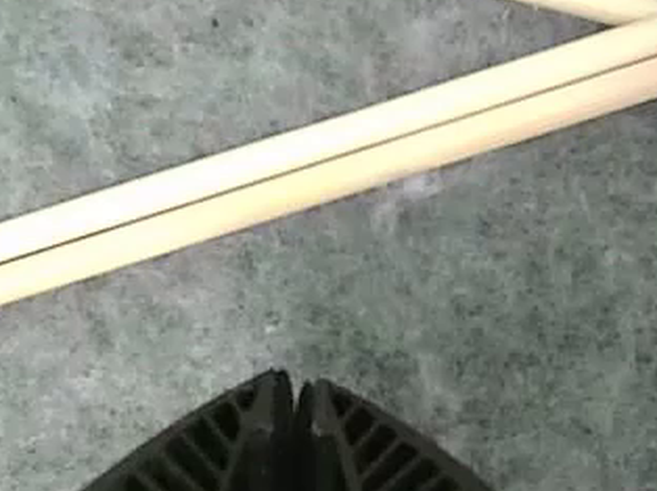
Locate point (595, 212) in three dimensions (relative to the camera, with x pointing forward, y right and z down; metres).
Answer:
(0.154, 0.044, -0.005)

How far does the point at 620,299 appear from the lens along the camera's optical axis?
0.506ft

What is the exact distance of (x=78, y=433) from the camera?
0.16 meters

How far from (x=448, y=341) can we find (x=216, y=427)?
5.0 centimetres

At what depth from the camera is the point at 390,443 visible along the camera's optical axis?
122mm

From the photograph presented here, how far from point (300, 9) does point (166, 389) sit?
66 millimetres

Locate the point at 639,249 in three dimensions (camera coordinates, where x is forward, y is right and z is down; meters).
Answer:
(0.154, 0.051, 0.001)

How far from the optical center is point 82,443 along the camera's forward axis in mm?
158

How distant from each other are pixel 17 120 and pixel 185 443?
72 millimetres

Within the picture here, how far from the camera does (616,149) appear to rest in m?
0.15

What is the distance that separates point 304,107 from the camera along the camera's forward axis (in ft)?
0.51

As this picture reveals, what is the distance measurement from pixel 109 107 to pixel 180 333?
39mm

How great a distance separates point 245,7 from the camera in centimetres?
15.7

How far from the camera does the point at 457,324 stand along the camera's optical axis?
0.511 feet

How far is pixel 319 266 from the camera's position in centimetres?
15.7

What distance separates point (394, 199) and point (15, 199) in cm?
6.2

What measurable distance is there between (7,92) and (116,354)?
4.7 cm

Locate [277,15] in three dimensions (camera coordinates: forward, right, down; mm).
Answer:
(156, -8, -38)
